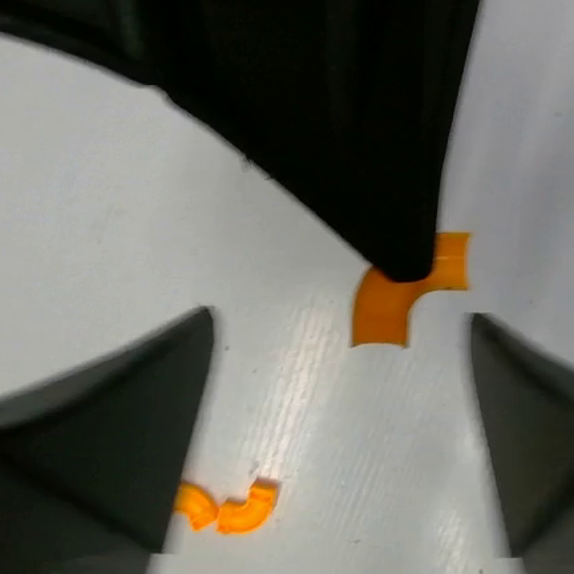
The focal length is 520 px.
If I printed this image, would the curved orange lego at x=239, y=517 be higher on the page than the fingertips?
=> No.
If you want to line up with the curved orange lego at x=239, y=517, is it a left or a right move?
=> Left.
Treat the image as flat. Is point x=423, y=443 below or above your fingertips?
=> Below.
